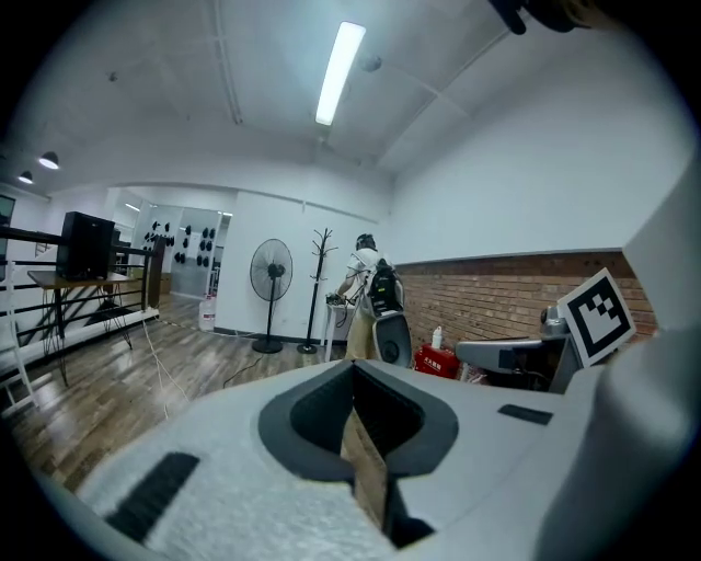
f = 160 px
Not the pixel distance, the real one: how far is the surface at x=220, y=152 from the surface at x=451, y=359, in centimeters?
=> 399.4 cm
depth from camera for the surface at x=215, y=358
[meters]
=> 1.346 m
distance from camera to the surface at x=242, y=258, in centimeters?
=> 201.6 cm
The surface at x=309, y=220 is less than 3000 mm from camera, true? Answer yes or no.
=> yes
